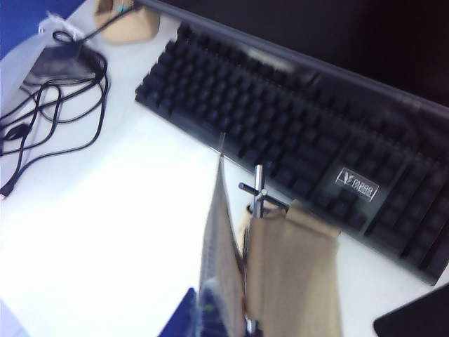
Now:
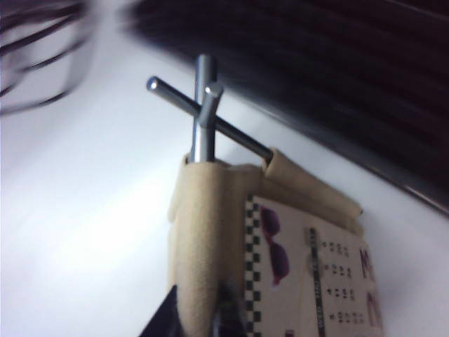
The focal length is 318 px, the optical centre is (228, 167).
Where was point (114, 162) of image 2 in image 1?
[131, 189]
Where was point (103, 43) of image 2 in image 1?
[117, 106]
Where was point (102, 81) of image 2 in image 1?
[119, 134]
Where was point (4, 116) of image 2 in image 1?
[48, 157]
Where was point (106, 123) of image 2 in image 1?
[124, 163]
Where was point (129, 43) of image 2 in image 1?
[135, 106]
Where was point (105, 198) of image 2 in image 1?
[127, 213]
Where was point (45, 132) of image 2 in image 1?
[81, 169]
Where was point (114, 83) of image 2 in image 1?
[127, 135]
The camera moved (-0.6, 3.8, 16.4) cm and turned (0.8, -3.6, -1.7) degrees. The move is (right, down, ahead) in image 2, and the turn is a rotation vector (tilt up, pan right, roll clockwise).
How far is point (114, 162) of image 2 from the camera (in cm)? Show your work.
Same point in image 1: (131, 189)
Lens distortion: small
With the camera's turn undone = (131, 189) rotated by (-0.8, 3.6, 1.7) degrees = (152, 191)
Parallax in x = 152 - 114 = 38 px
Pixels from centre = 152 - 228 = -76 px
Depth = (focal length * move right - pixels from centre * move ahead) / parallax = (318 * (-0.6) - (-76) * 16.4) / 38 = (-190.8 - (-1246.4)) / 38 = 1055.6 / 38 = 27.8 cm
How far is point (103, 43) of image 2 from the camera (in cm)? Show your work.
Same point in image 1: (117, 106)
Lens distortion: small
With the camera's turn undone = (117, 106) rotated by (-0.8, 3.6, 1.7) degrees = (141, 109)
Parallax in y = 109 - 43 = 66 px
Pixels from centre = 109 - 167 = -58 px
Depth = (focal length * move down - pixels from centre * move ahead) / parallax = (318 * 3.8 - (-58) * 16.4) / 66 = (1208.4 - (-951.2)) / 66 = 2159.6 / 66 = 32.7 cm
